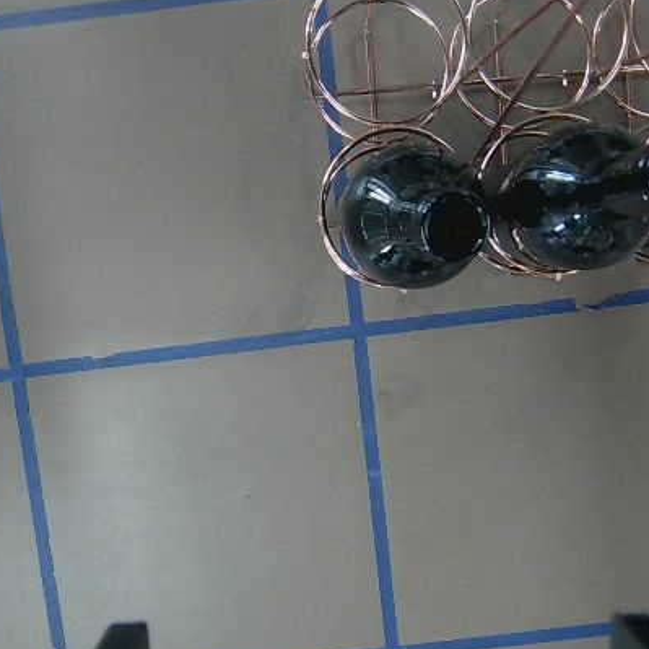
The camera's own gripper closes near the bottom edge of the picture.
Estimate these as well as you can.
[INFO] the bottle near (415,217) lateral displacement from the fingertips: 2.4 cm to the right
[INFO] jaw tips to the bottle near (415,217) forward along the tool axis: 13.1 cm
